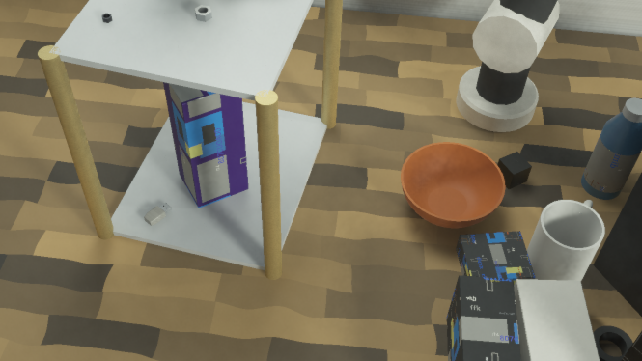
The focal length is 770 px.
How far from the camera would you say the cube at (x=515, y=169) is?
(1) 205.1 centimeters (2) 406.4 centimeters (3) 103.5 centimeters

3

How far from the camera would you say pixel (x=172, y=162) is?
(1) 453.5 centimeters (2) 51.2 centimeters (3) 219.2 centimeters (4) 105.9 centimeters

4

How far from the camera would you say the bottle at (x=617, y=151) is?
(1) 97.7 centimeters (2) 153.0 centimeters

1

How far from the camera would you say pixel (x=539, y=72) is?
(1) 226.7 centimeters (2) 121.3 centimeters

2

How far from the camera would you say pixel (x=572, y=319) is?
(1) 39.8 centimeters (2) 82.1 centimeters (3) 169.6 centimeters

2

